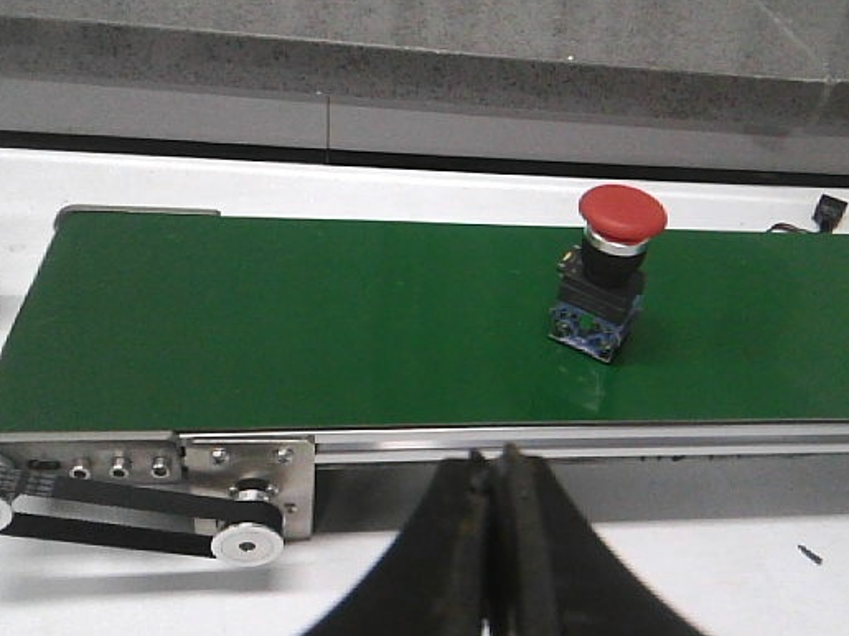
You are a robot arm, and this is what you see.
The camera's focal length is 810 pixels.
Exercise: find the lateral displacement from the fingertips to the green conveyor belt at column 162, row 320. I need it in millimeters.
Left by 144 mm.
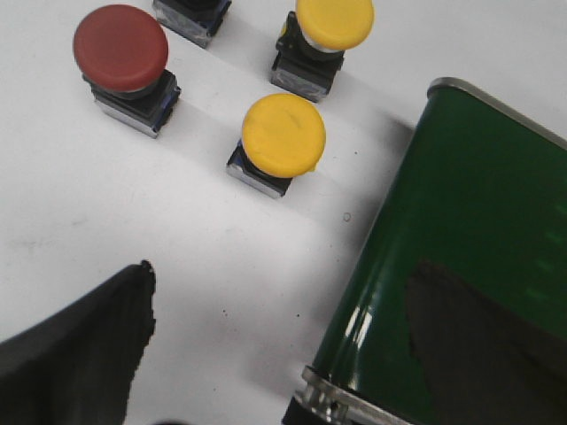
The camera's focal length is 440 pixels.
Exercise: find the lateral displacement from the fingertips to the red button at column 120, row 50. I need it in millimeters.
Left by 67 mm.
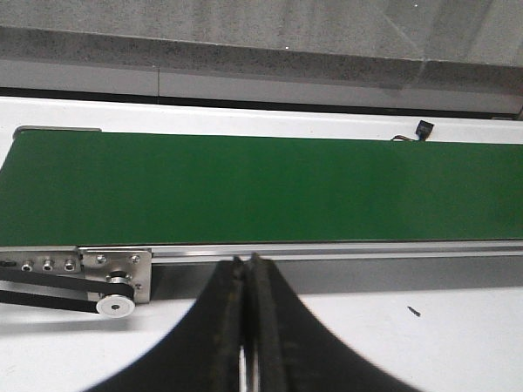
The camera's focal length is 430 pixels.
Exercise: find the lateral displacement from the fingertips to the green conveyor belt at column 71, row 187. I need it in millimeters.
Left by 144 mm.
